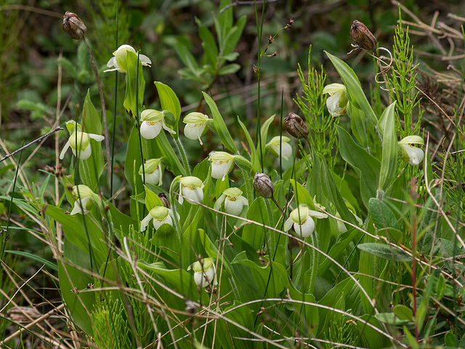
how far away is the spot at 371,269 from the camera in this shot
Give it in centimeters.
Around 44.9 cm
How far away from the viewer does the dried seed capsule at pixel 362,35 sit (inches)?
Around 18.6 in
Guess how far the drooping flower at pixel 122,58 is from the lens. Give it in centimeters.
Around 46.9 cm
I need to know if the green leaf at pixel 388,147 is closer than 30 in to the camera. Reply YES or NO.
YES
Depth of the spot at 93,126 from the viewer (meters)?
Around 0.497 m
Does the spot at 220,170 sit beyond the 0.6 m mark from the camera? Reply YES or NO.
NO
